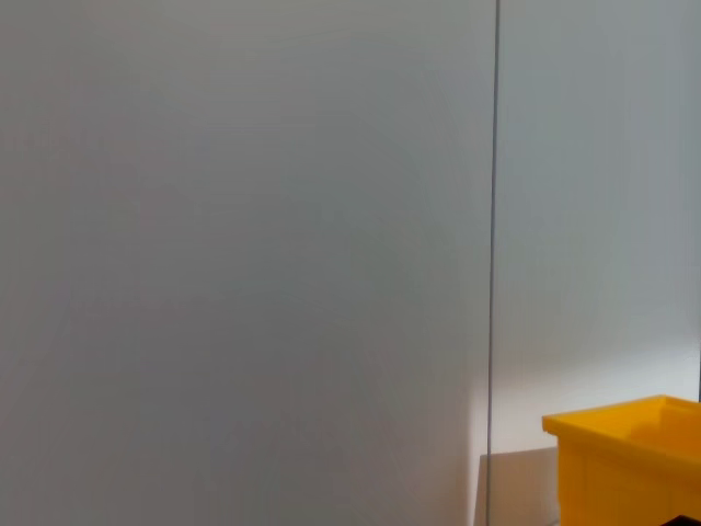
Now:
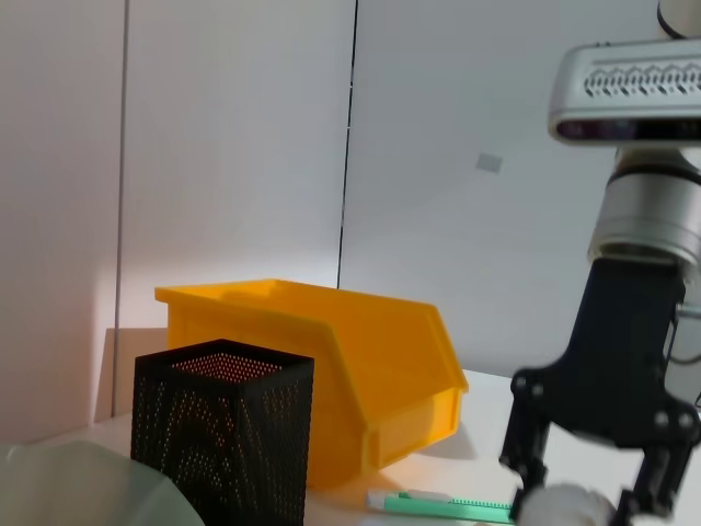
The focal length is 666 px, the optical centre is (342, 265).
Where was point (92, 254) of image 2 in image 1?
[468, 374]
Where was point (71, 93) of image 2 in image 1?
[449, 208]
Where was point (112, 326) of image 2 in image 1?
[484, 452]
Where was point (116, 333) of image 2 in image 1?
[489, 461]
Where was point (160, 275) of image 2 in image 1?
[530, 387]
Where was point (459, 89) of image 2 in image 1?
out of view
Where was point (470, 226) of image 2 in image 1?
out of view
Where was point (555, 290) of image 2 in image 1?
out of view
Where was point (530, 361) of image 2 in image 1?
out of view
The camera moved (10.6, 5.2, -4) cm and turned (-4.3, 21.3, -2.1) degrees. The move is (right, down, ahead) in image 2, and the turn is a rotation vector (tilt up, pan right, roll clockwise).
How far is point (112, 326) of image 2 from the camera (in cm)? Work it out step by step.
Match in image 1: (484, 452)
Lens distortion: small
Corrected for the turn = (484, 452) rotated by (4.3, -21.3, 2.1) degrees = (227, 398)
Disparity in x = 227 − 112 = 115 px
Pixels from centre = 227 − 342 = -115 px
Depth = (focal length × move right − pixels from centre × move ahead) ÷ disparity = (666 × 10.6 − (-115) × (-4)) ÷ 115 = (7059.6 − 460) ÷ 115 = 6599.6 ÷ 115 = 57.4 cm
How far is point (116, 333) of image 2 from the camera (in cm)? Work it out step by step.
Match in image 1: (489, 461)
Lens distortion: small
Corrected for the turn = (489, 461) rotated by (4.3, -21.3, 2.1) degrees = (232, 406)
Disparity in x = 232 − 116 = 116 px
Pixels from centre = 232 − 342 = -110 px
Depth = (focal length × move right − pixels from centre × move ahead) ÷ disparity = (666 × 10.6 − (-110) × (-4)) ÷ 116 = (7059.6 − 440) ÷ 116 = 6619.6 ÷ 116 = 57.1 cm
